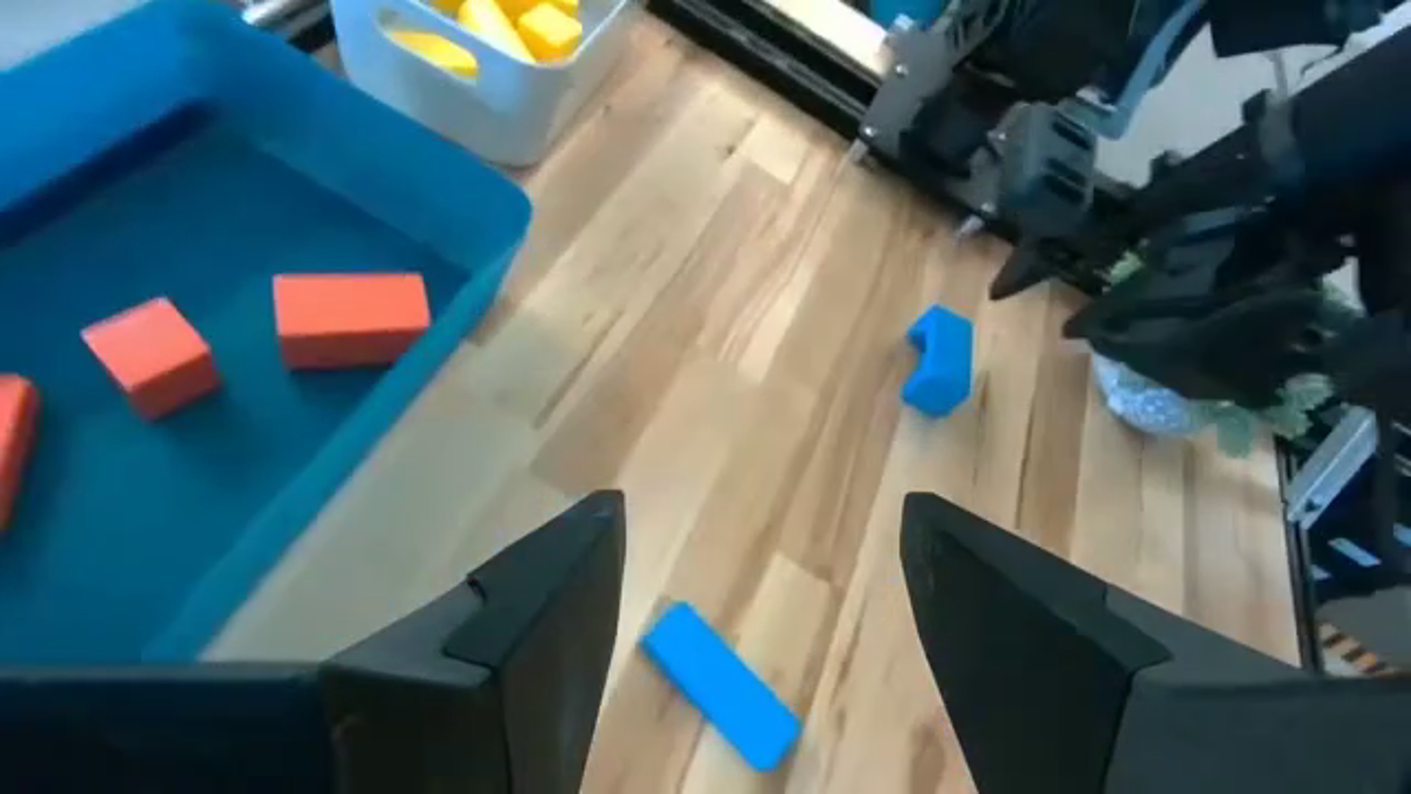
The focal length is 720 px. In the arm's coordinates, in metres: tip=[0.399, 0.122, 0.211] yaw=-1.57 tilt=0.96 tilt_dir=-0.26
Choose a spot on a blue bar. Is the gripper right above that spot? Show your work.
Blue bar: pixel (717, 682)
Where the gripper would land: (547, 730)
Offset right in the image ≈ 0.069 m
Offset up in the image ≈ 0.021 m
Image right, in the arm's axes = (cos(yaw), sin(yaw)) = (cos(-1.57), sin(-1.57)) = (0.001, -1.000)
Image up, in the arm's axes = (-sin(yaw), cos(yaw)) = (1.000, 0.001)
Move = offset right · image right + offset up · image up = 0.069 · (0.001, -1.000) + 0.021 · (1.000, 0.001) = (0.021, -0.069) m
New position = tip + move = (0.399, 0.122) + (0.021, -0.069) = (0.420, 0.053) m
Distance to move = √(0.021² + (-0.069)²) = 0.072 m
Lined up (within 0.02 m)? 0.072 ≥ 0.02, so no
